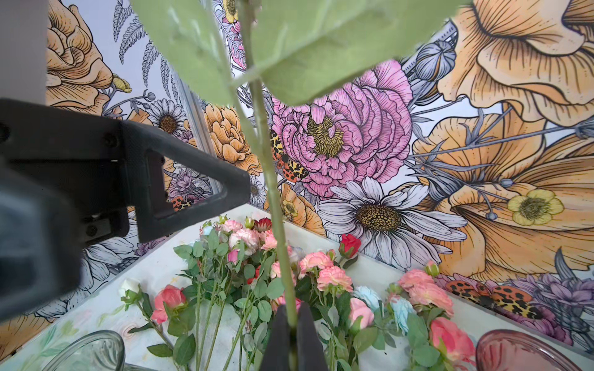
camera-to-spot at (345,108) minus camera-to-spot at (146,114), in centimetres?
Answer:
-17.6
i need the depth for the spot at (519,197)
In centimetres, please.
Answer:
33.9
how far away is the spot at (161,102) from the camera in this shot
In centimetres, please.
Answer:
63.1
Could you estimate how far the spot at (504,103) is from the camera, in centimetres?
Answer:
29.7
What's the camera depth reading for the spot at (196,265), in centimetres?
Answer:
56.9
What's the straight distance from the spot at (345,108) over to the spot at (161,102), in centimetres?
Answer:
55.5
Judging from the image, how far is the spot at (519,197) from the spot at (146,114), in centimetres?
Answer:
87.1
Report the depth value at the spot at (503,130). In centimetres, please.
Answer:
31.1
